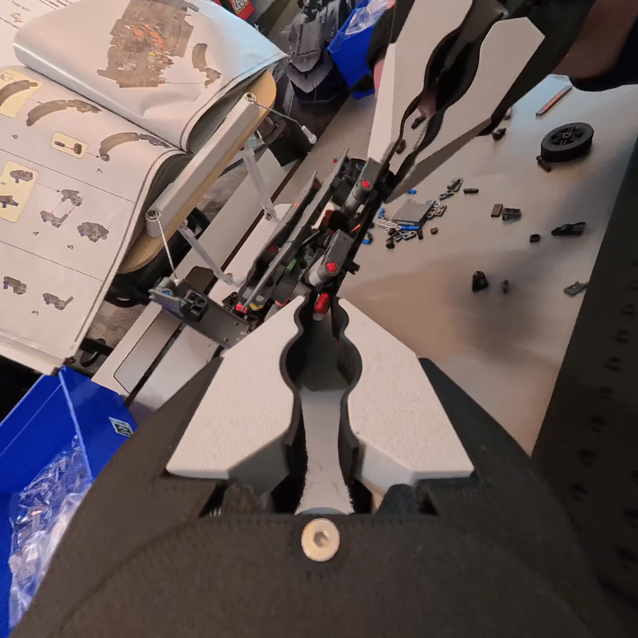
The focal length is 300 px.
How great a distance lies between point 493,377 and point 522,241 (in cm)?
14.5

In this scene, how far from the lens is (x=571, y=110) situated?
35.3cm

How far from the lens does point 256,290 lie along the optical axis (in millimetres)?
153

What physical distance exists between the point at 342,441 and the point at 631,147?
1.353 ft

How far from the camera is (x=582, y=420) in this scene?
18.9 centimetres

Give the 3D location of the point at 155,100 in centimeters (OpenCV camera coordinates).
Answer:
(-17.6, -23.4, 34.1)

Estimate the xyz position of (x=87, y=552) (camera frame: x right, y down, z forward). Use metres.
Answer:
(-0.039, 0.040, 0.050)

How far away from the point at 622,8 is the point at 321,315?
0.905 ft

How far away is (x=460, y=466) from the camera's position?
62 mm

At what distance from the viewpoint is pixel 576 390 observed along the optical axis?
0.655 feet

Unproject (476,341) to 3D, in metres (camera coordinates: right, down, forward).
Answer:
(0.141, 0.022, 0.268)

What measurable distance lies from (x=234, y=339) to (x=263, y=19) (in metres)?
0.59

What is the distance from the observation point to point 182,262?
26.31 inches

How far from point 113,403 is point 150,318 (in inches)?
7.71

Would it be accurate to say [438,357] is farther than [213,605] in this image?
Yes

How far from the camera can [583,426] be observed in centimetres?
18.7

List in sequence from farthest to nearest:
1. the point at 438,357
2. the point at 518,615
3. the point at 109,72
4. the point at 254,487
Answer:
the point at 109,72, the point at 438,357, the point at 254,487, the point at 518,615

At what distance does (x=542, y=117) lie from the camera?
14.56 inches

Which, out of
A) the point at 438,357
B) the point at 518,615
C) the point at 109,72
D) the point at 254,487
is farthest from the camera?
the point at 109,72

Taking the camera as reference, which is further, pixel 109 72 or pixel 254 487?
pixel 109 72

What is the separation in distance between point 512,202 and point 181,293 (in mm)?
340

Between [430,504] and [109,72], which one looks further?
[109,72]

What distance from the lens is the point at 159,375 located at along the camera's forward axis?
1.589ft
